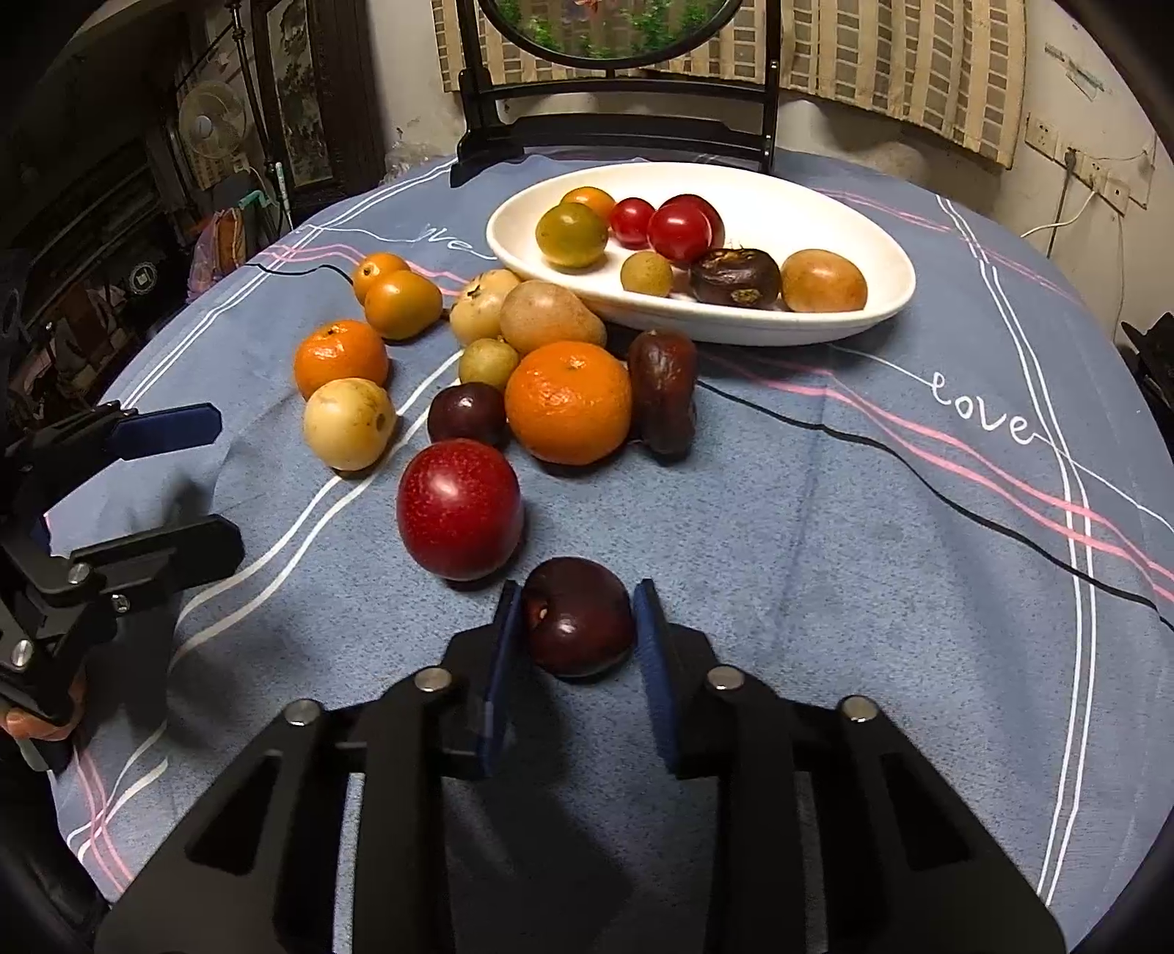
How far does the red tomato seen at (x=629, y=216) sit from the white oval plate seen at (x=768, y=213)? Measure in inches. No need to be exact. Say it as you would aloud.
Five inches.
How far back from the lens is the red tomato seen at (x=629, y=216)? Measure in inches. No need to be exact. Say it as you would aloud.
Nine inches.
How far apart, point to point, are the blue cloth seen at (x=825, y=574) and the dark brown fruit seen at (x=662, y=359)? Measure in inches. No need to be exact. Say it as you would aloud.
Three inches.
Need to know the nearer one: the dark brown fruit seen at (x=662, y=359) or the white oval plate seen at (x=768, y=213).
The dark brown fruit.
